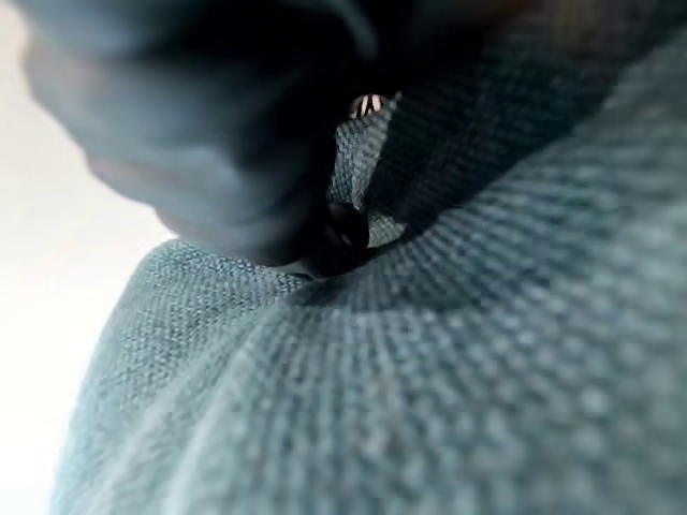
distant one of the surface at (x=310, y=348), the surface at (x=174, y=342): The surface at (x=174, y=342).
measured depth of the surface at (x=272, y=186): 6.0 cm.
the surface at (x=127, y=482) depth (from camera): 6.5 cm.
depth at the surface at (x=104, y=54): 4.1 cm.
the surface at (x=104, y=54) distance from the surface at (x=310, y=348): 5.2 cm.
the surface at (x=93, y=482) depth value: 7.4 cm.
